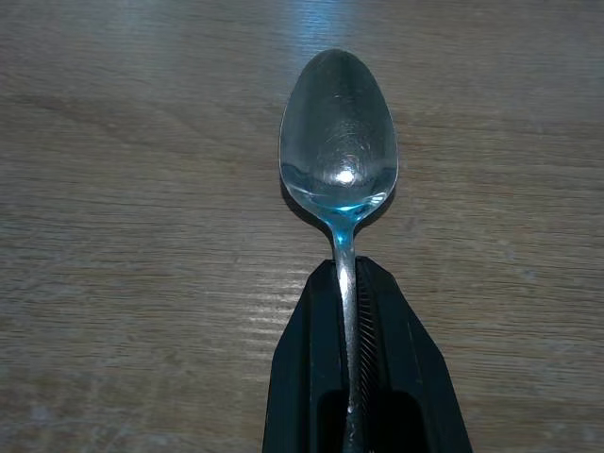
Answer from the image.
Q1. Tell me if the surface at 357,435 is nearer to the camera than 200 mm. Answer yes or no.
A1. yes

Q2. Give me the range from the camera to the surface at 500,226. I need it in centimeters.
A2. 12.4 cm

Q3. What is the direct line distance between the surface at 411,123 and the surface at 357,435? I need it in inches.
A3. 4.3 in

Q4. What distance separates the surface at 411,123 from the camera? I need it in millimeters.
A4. 144 mm

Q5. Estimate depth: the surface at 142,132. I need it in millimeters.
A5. 138 mm

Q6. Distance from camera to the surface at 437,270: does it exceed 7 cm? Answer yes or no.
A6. yes

